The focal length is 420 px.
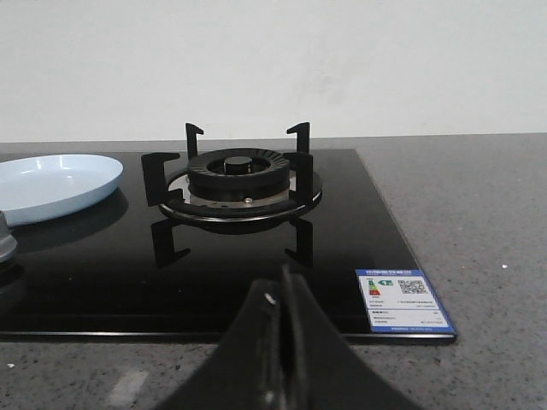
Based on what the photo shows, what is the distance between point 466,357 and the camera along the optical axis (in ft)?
0.760

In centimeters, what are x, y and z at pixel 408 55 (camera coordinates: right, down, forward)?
(21.9, -22.2, 67.2)

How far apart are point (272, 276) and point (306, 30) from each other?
19.10 inches

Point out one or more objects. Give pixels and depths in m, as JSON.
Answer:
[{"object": "blue energy label", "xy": [403, 301], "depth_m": 0.268}]

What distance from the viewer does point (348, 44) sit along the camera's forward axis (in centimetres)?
67.0

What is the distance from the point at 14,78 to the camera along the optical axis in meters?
0.711

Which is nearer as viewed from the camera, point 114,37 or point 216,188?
point 216,188

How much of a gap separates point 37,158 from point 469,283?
1.648 ft

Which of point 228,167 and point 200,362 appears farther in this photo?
point 228,167

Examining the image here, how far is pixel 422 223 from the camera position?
39.4 centimetres

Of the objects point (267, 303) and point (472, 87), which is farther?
point (472, 87)

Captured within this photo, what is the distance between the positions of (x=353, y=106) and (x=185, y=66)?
287 millimetres

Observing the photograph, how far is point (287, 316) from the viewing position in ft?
0.300

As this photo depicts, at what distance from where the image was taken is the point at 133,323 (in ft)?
0.847

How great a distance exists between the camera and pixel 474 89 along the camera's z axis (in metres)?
0.689

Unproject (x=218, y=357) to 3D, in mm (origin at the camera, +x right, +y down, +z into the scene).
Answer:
(-9, 29, 76)

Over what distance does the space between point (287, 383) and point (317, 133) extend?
65.4 centimetres

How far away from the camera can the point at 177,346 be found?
0.802 ft
